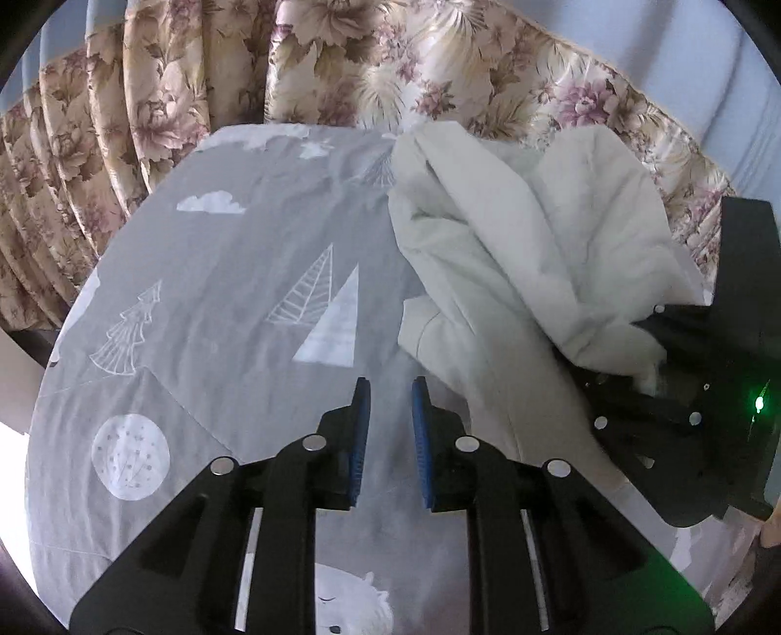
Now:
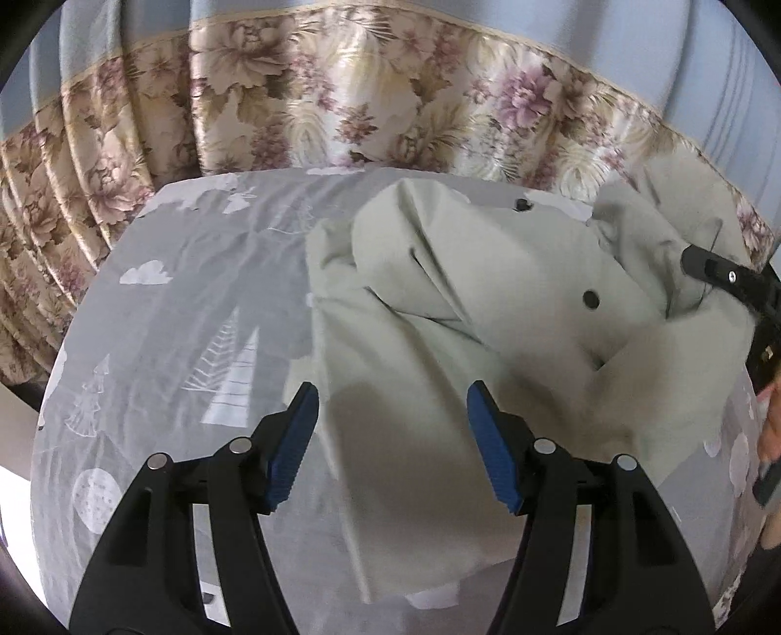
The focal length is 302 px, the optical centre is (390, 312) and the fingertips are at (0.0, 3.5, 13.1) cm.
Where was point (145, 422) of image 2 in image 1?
[212, 359]
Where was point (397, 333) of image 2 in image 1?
[508, 287]
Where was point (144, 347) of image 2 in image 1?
[213, 275]
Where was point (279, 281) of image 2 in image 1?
[375, 226]
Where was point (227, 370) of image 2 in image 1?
[325, 304]
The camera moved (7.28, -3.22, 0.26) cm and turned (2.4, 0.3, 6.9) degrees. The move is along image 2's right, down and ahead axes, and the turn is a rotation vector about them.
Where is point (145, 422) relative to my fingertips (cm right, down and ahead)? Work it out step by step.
Same point in image 1: (212, 359)
Lens distortion: too large to triangulate
Depth by eye ~ 15.1 cm
Right of the camera ~ -17.5 cm
Down from the camera ~ 7.9 cm
From the fingertips = (right, down, depth) - fingertips = (-17.5, 7.9, 15.1) - (0.0, 3.5, 13.1) = (-17.5, 4.4, 2.0) cm
Would closing now pinch that exact spot? no
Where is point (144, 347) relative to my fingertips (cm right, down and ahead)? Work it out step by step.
Same point in image 1: (213, 275)
Lens distortion: too large to triangulate
Depth by eye ~ 18.6 cm
Right of the camera ~ -20.3 cm
Down from the camera ~ 2.9 cm
From the fingertips = (right, down, depth) - fingertips = (-20.3, 2.9, 18.6) - (0.0, 3.5, 13.1) = (-20.3, -0.6, 5.5) cm
Would closing now pinch that exact spot? no
